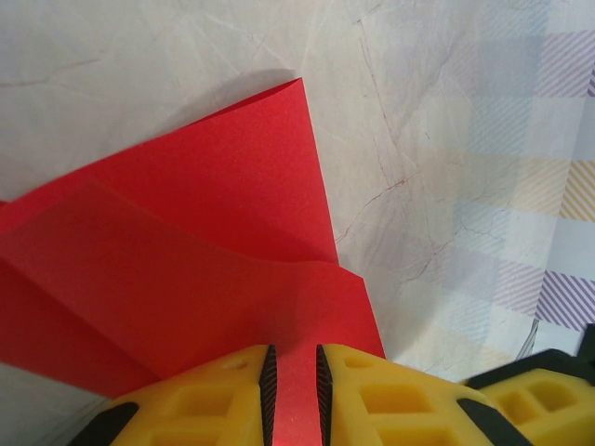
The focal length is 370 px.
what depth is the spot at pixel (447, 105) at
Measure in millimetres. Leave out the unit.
149
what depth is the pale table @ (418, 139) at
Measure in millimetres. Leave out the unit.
136
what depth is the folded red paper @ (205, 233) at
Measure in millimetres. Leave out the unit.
72
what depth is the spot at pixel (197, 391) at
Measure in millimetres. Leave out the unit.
69
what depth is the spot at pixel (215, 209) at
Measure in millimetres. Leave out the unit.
73
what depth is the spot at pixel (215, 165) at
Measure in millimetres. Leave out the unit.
70
